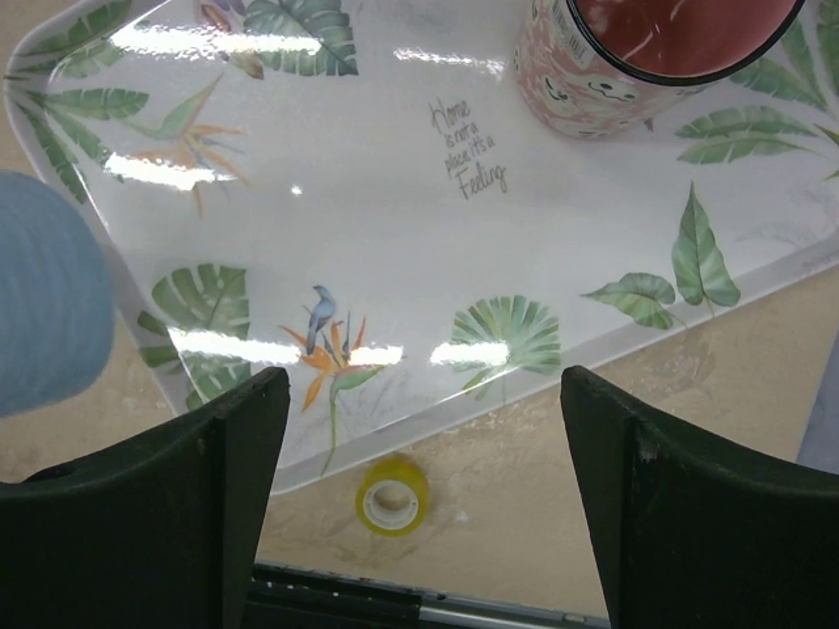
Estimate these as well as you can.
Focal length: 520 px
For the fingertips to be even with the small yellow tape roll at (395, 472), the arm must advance 5.1cm.
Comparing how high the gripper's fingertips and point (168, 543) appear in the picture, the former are higher.
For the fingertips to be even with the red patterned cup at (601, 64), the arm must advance 10.3cm.
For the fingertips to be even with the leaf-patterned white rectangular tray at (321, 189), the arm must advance 17.1cm.
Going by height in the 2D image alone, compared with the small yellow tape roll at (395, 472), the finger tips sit higher.
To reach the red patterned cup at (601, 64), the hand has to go right.
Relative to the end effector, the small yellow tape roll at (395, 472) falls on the left.
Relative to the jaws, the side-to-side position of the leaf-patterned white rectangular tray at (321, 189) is 6.2cm to the left.
